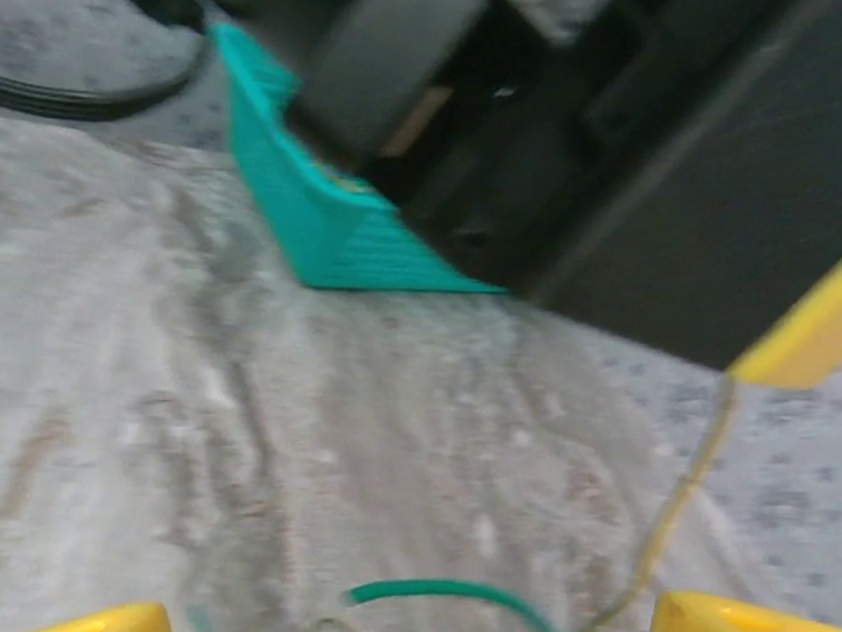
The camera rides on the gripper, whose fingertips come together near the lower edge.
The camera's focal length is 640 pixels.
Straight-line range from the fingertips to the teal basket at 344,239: 40 cm.
